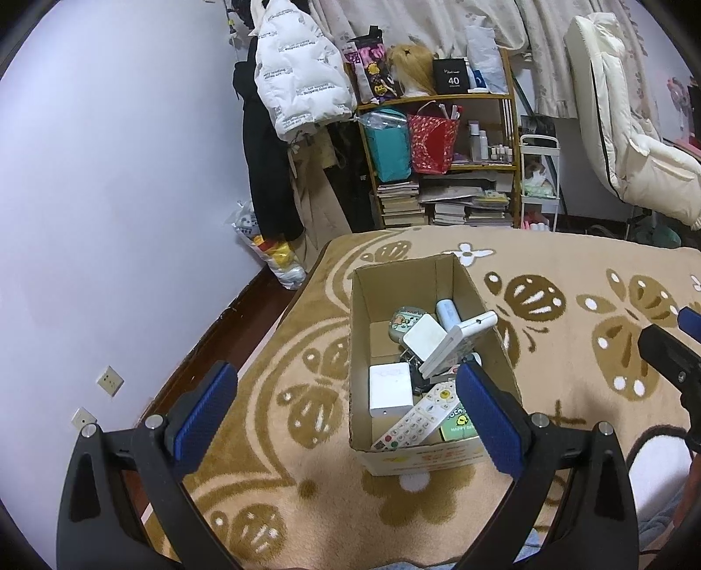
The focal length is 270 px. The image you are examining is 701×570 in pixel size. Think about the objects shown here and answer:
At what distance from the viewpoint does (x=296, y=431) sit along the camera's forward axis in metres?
0.312

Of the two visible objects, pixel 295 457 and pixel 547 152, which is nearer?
pixel 295 457

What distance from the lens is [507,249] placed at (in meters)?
0.491

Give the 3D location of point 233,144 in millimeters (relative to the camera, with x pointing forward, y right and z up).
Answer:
(1065, -533, 668)

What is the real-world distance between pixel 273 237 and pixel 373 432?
3.290 ft

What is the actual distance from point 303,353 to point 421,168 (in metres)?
0.920

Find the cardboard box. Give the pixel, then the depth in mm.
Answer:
(395, 303), 393 mm

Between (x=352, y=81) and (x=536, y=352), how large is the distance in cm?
112.0

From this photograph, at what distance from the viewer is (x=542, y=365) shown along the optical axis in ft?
0.925

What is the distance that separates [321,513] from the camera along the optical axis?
0.212 meters

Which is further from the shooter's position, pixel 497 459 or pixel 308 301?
pixel 308 301

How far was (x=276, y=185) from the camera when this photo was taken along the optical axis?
102.0 cm

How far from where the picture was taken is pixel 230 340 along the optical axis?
1.162 m

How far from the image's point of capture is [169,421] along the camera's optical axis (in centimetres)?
6.2

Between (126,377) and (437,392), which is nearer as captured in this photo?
(437,392)

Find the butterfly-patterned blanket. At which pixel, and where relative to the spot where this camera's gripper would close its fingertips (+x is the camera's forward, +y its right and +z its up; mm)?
[570, 272], offset (257, 430, 61)

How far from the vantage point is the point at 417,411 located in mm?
267

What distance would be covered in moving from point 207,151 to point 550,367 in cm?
131.1

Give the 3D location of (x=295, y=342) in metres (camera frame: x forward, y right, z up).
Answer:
(0.442, -0.086, -0.094)
